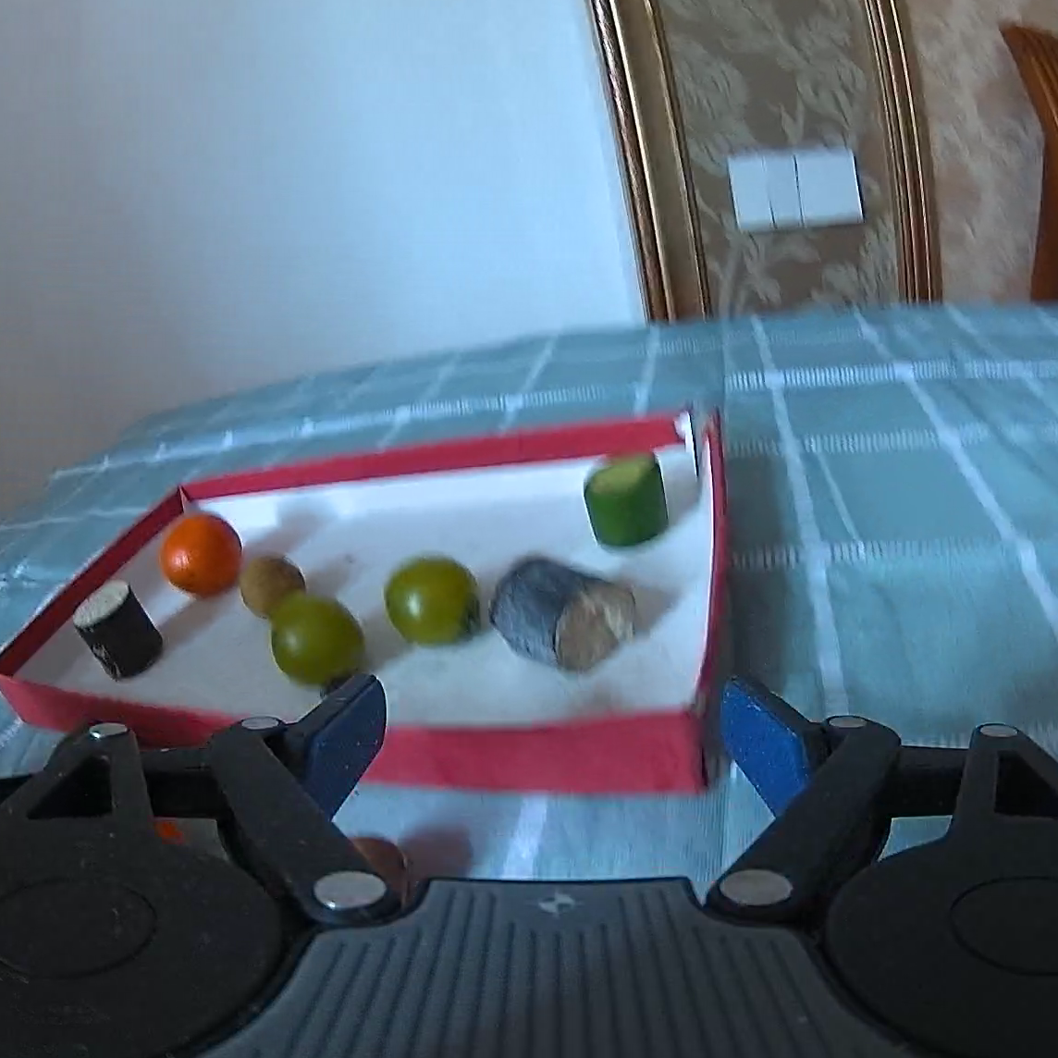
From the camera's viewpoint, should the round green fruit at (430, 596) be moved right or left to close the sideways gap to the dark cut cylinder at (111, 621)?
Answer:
Left.
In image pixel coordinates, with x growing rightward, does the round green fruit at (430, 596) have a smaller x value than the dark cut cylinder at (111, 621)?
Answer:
No.
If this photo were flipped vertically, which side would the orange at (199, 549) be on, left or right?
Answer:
Left.
